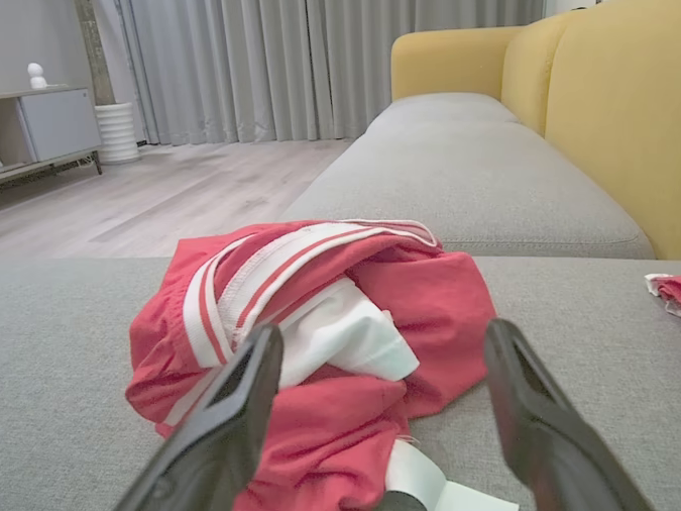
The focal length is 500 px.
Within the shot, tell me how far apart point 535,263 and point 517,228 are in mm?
212

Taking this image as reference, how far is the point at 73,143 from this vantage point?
9.460ft

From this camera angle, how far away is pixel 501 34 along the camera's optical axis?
2.672 m

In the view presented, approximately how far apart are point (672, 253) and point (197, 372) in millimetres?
655

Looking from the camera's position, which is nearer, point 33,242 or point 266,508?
point 266,508

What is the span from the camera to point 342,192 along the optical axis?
2.765 feet

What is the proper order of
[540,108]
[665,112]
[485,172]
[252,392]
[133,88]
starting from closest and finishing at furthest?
[252,392]
[665,112]
[485,172]
[540,108]
[133,88]

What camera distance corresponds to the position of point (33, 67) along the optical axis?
2.901m

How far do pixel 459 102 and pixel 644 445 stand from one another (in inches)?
81.40

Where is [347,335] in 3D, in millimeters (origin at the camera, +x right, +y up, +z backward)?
(3, -38, -234)

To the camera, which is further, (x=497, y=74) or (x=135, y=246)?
(x=497, y=74)

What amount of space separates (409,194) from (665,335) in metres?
0.501

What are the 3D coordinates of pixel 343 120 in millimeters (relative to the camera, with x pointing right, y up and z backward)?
(29, 1004, -3850)

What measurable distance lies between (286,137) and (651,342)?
383.0 centimetres

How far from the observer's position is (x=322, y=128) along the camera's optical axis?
3.906 metres

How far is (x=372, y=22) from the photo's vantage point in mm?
3595

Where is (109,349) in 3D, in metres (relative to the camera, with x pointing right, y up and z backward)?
(-0.164, -0.068, -0.361)

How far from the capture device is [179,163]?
3.320 m

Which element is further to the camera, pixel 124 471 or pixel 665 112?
pixel 665 112

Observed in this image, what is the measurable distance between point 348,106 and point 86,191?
192.4 cm

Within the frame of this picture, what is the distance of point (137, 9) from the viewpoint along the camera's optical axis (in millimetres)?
3845

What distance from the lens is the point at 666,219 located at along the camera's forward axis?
65.6cm

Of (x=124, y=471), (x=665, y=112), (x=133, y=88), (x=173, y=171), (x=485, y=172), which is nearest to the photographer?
(x=124, y=471)
